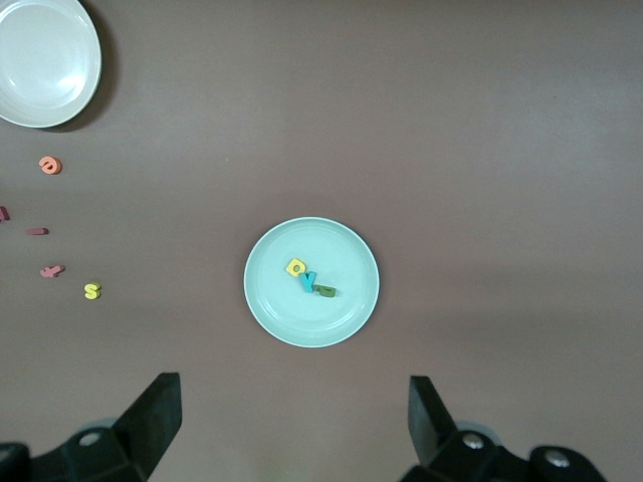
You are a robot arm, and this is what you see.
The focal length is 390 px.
end effector tip to the plate seen at (308, 320) distance = 444 millimeters.
